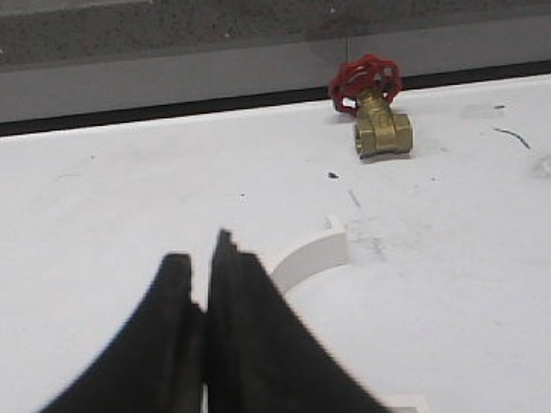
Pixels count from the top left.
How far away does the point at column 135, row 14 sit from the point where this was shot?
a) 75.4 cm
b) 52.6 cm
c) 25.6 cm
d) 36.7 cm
b
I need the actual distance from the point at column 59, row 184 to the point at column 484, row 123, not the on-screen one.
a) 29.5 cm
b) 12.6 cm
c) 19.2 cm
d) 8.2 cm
a
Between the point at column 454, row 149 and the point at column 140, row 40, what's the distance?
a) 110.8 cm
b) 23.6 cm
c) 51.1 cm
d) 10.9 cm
b
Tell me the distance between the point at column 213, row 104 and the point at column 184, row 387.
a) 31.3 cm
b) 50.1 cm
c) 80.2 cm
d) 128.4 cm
b
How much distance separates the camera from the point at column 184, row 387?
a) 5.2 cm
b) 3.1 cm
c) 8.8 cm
c
